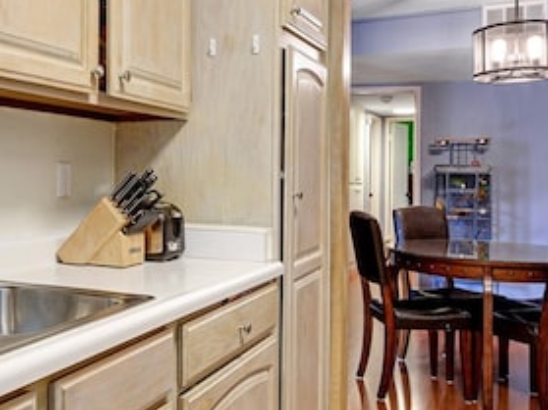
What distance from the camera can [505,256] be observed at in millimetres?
3634

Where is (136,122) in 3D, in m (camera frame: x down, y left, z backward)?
(-0.30, 0.50, -2.19)

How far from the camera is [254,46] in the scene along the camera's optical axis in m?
2.03

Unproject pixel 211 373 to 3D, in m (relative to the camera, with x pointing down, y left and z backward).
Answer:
(0.42, 0.17, -1.58)

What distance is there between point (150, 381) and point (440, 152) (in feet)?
17.4

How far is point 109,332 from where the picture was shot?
3.63ft

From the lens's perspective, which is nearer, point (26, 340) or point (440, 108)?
point (26, 340)

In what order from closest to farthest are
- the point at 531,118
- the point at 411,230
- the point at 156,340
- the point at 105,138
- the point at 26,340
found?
the point at 26,340 < the point at 156,340 < the point at 105,138 < the point at 411,230 < the point at 531,118

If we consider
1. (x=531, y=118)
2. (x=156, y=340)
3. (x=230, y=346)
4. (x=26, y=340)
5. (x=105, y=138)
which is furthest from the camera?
(x=531, y=118)

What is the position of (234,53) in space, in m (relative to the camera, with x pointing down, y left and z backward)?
(-0.50, 0.14, -2.06)

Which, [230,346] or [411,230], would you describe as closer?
[230,346]

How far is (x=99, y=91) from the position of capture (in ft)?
5.23

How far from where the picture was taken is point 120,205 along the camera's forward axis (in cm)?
187

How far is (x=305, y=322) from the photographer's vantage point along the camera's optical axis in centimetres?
233

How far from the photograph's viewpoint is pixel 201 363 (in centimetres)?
152

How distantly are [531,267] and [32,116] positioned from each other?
2.55m

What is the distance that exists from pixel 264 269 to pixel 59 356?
98cm

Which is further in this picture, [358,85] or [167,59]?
[358,85]

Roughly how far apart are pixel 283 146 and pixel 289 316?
0.57 m

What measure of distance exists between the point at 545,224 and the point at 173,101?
4809 millimetres

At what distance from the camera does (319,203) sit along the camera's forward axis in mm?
2478

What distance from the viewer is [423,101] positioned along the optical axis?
6312 mm

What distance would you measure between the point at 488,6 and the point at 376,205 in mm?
5346
